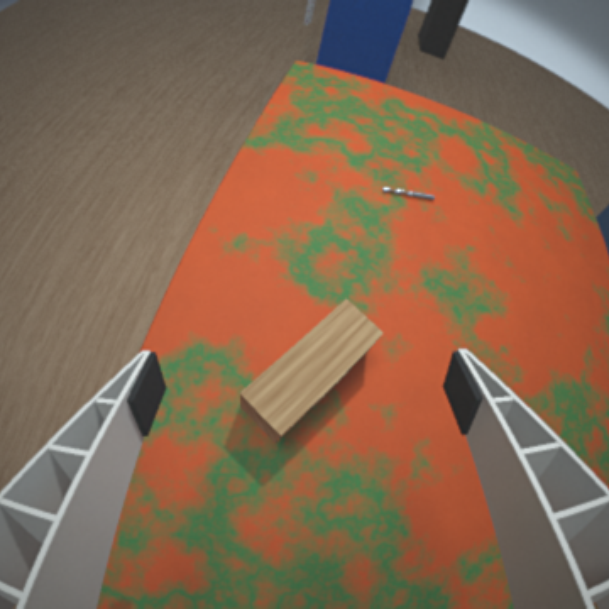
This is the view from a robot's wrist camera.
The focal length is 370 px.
On which side, left or right, of the fingers is the spot at pixel 256,344? left
What vertical offset, in the gripper frame, lies between the spot at pixel 371,415 and the gripper's approach axis? 0.133 m down
What's the fingertip-to-target distance if the target is the drill bit? 0.339 m
Tell me whether the spot at pixel 296,538 is above or below the gripper axis in the wrist view, and how far. 0.174 m down
quick check: the spot at pixel 371,415 left or right of the tool tip right
